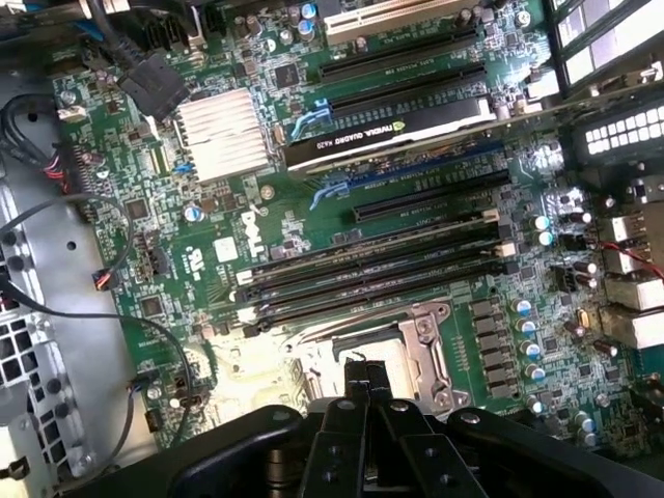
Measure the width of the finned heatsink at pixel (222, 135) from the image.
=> 4.3 cm
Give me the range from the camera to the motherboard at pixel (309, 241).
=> 24.3 cm
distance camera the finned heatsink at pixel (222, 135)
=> 23.0 cm
